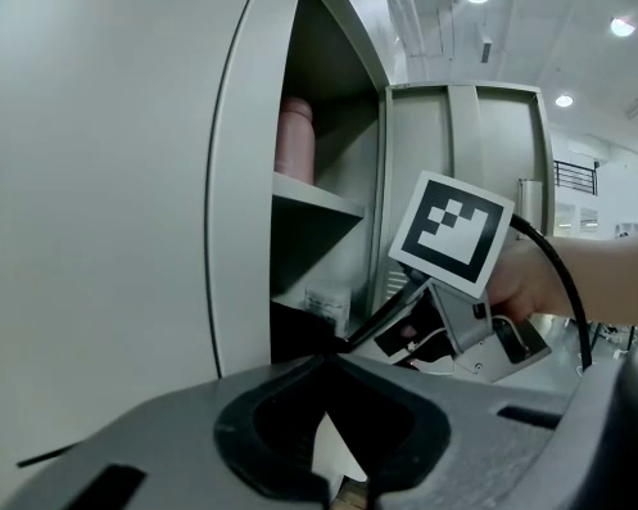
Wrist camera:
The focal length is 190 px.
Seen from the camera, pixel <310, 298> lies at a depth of 29.1 centimetres.
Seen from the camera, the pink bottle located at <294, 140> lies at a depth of 22.8 centimetres.
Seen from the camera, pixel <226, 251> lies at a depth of 6.7 centimetres.
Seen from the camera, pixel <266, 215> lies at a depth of 8.1 centimetres.
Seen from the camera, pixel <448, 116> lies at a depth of 23.1 centimetres.
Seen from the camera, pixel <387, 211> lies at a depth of 29.2 centimetres.
